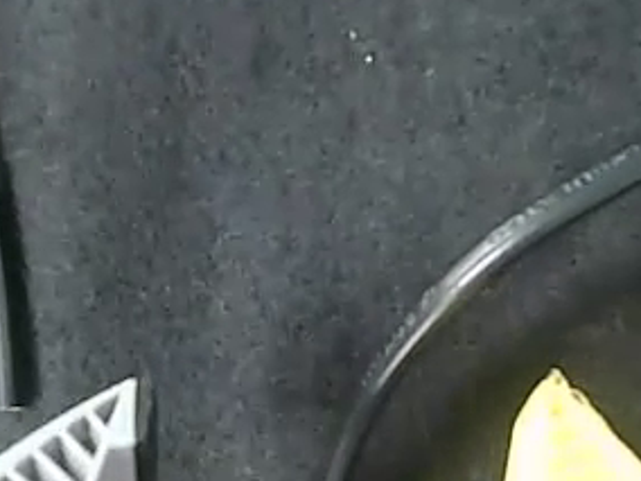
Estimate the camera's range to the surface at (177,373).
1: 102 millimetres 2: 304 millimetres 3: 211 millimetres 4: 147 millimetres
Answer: 4
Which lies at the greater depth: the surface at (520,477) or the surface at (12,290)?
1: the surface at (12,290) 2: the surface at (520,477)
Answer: 1
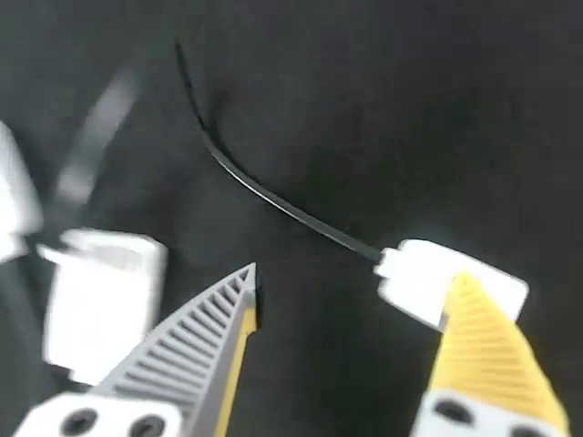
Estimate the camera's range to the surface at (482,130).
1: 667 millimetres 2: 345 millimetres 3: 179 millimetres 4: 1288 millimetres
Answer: 3
